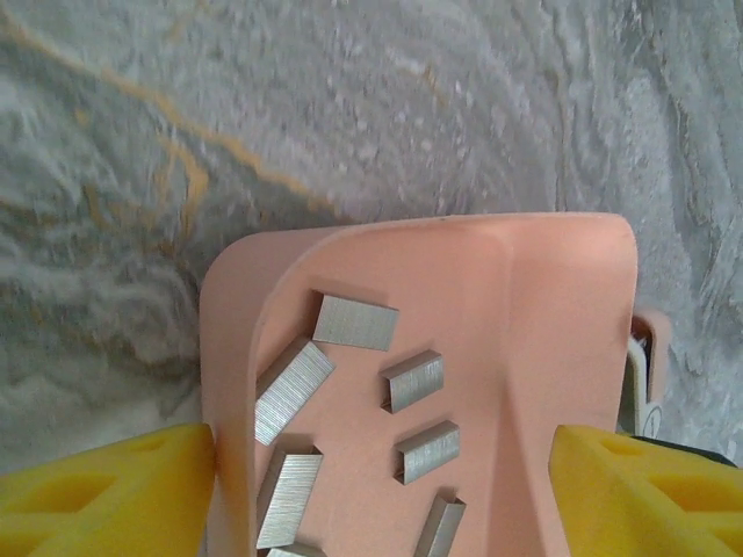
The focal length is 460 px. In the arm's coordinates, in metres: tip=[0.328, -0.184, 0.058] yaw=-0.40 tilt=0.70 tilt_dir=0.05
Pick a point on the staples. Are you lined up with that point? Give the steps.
Staples: at (416, 381)
Where the gripper would land if lowered straight down: (306, 396)
Error right in the picture ~ 0.039 m
Error up in the picture ~ -0.006 m, after correcting for the viewing angle (in raw pixels, the point is above the landing spot)
Picture right, in the arm's axes = (cos(yaw), sin(yaw)) = (cos(-0.40), sin(-0.40)) = (0.921, -0.389)
Picture up, in the arm's axes = (-sin(yaw), cos(yaw)) = (0.389, 0.921)
Move = error right * picture right + error up * picture up = 0.039 * (0.921, -0.389) + (-0.006) * (0.389, 0.921) = (0.034, -0.021) m
New position = tip + move = (0.328, -0.184) + (0.034, -0.021) = (0.362, -0.205) m
Length of the move = sqrt(0.034**2 + (-0.021)**2) = 0.040 m
Lined up (within 0.02 m)? 0.040 >= 0.02, so no
